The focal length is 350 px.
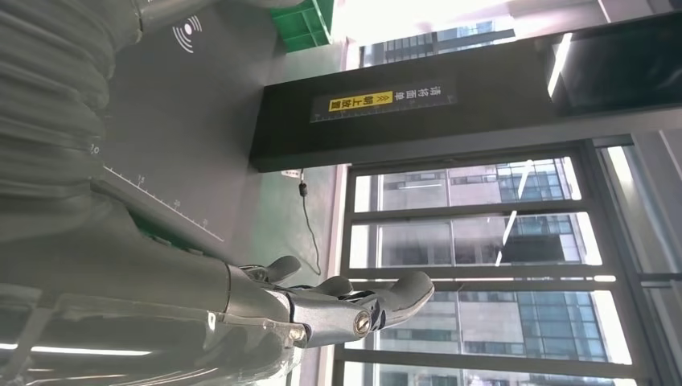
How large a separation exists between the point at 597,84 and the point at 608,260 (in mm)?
2605

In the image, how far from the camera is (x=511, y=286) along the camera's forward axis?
261.7 cm

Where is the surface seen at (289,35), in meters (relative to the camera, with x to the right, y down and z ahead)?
(-0.100, -0.318, 0.678)

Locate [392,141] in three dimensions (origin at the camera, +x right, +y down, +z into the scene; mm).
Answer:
(68, -73, 448)

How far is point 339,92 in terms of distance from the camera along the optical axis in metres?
0.516

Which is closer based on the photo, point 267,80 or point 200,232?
point 200,232

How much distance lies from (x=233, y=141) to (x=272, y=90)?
0.454 feet

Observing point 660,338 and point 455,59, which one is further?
point 660,338

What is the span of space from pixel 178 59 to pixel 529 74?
1.354 feet

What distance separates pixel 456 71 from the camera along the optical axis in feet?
1.505

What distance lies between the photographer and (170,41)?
1.212 feet

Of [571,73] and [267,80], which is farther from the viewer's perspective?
[267,80]

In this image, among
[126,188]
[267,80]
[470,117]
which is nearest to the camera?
[126,188]

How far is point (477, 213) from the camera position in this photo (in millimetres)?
3082

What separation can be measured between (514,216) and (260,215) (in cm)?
289.1

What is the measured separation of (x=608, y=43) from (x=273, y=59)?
501 mm

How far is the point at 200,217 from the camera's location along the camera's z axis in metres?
0.402

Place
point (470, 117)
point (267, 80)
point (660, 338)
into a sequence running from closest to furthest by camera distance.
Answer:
point (470, 117)
point (267, 80)
point (660, 338)

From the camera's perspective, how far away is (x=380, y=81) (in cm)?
49.8

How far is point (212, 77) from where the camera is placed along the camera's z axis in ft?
1.451

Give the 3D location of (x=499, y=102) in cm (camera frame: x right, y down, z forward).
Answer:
(19.3, -11.6, 41.8)

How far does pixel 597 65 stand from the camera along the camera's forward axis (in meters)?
0.397

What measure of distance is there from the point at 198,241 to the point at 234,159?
0.135 m
